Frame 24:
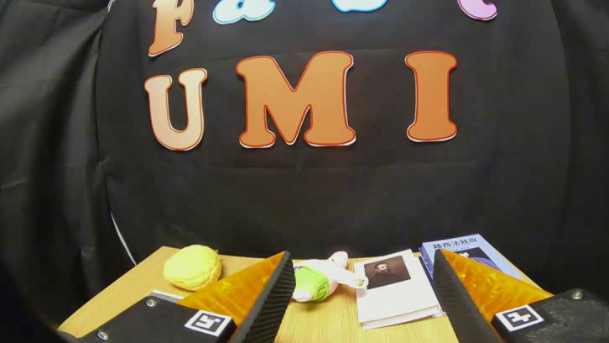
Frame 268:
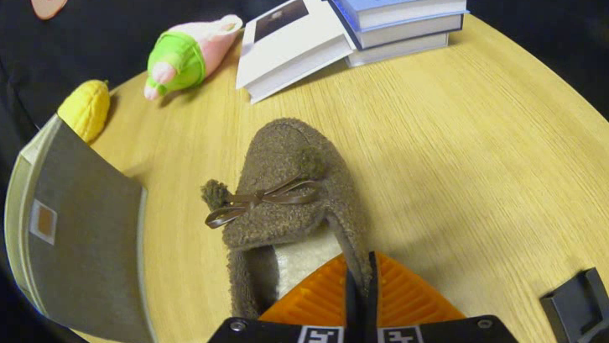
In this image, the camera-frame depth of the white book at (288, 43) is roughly 13.9 inches.
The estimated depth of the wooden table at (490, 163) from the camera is 8.4 inches.
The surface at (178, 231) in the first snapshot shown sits 38.6 inches from the camera.
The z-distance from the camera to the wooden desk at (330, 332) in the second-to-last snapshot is 18.7 inches.
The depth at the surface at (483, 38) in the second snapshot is 13.3 inches.
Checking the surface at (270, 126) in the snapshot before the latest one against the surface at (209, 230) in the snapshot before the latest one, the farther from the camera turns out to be the surface at (209, 230) in the snapshot before the latest one.
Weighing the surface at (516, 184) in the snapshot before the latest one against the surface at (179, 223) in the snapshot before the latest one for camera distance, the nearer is the surface at (516, 184) in the snapshot before the latest one.
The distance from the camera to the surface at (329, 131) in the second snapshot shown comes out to 11.9 inches.
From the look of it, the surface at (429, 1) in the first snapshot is 25.1 inches from the camera.
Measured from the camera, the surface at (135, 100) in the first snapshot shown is 35.1 inches away.
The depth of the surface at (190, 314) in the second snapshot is 8.8 inches.
